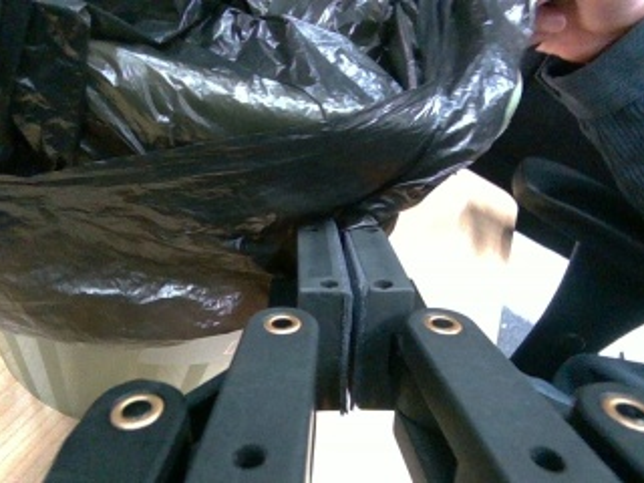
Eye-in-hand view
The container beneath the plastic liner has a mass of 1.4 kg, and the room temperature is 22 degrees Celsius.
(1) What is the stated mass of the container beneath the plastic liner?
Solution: 1.4 kg
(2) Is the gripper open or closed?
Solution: It is closed.
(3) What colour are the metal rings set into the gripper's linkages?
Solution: The metal rings are a brass or gold colour.
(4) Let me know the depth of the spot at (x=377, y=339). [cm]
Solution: 8.1 centimeters
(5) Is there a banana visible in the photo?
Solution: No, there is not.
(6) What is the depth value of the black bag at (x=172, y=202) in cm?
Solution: 9.1 centimeters
